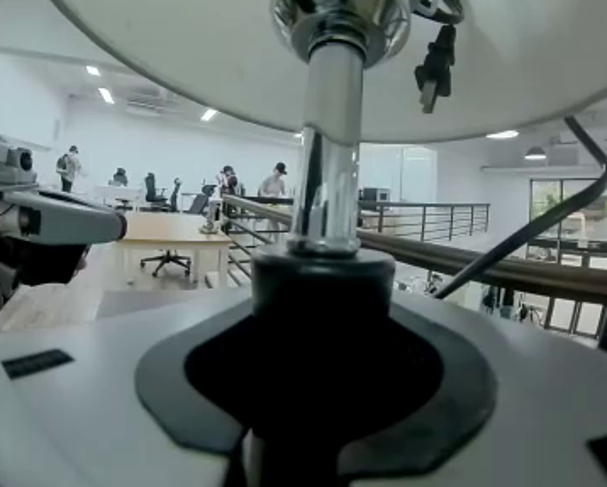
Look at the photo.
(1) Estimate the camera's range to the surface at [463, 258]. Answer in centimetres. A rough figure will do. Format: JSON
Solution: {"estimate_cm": 68}
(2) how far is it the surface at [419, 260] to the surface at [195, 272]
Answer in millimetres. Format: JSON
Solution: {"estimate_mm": 2769}
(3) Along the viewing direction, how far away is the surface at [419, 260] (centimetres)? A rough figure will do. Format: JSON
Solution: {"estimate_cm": 81}
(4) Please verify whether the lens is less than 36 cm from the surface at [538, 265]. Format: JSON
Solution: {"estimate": false}
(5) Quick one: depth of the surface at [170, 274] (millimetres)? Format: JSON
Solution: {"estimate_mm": 3214}
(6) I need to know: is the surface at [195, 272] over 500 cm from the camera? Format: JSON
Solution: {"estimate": false}
